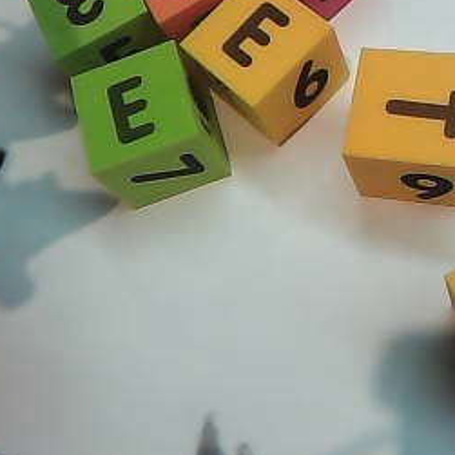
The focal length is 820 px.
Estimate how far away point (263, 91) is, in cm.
35.0
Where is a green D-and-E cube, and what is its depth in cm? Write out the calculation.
Position in the image: (153, 135)
Edge pixels: (123, 59), (173, 195)
Size in pixels = sqrt((173 - 123)^2 + (195 - 59)^2) = 145 px
Actual size ≈ 6.7 cm
Depth = focal length * actual size / size in pixels = 820 * 6.7 / 145 = 37.9 cm
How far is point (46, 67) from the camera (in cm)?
44.2
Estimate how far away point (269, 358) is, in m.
0.358
